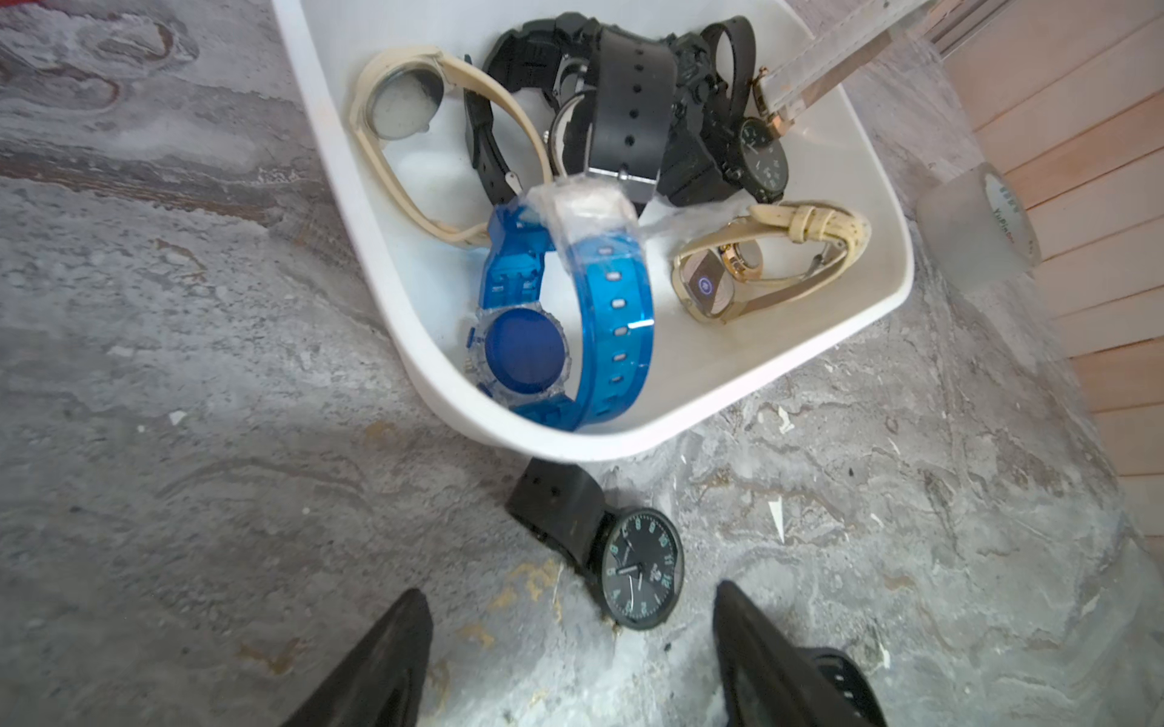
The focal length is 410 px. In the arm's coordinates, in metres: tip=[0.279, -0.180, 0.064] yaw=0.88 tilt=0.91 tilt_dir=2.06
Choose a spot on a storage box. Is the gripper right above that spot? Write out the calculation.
Storage box: at (631, 435)
Going straight down, the gripper lands at: (506, 580)
Error right in the picture ≈ 0.008 m
Error up in the picture ≈ 0.034 m
Picture right, in the arm's axes = (cos(yaw), sin(yaw)) = (cos(0.88), sin(0.88)) = (0.637, 0.771)
Picture up, in the arm's axes = (-sin(yaw), cos(yaw)) = (-0.771, 0.637)
Move = error right · picture right + error up · picture up = 0.008 · (0.637, 0.771) + 0.034 · (-0.771, 0.637) = (-0.021, 0.028) m
Goal = tip + move = (0.279, -0.180) + (-0.021, 0.028) = (0.258, -0.152) m
Length of the move = √((-0.021)² + 0.028²) = 0.035 m
Lined up (within 0.02 m)? 0.035 ≥ 0.02, so no
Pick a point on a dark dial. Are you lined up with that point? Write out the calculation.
Dark dial: at (641, 570)
Going straight down, the gripper lands at: (506, 580)
Error right in the picture ≈ 0.050 m
Error up in the picture ≈ 0.001 m
Picture right, in the arm's axes = (cos(yaw), sin(yaw)) = (cos(0.88), sin(0.88)) = (0.637, 0.771)
Picture up, in the arm's axes = (-sin(yaw), cos(yaw)) = (-0.771, 0.637)
Move = error right · picture right + error up · picture up = 0.050 · (0.637, 0.771) + 0.001 · (-0.771, 0.637) = (0.031, 0.039) m
Goal = tip + move = (0.279, -0.180) + (0.031, 0.039) = (0.310, -0.141) m
Length of the move = √(0.031² + 0.039²) = 0.050 m
Lined up (within 0.02 m)? 0.050 ≥ 0.02, so no
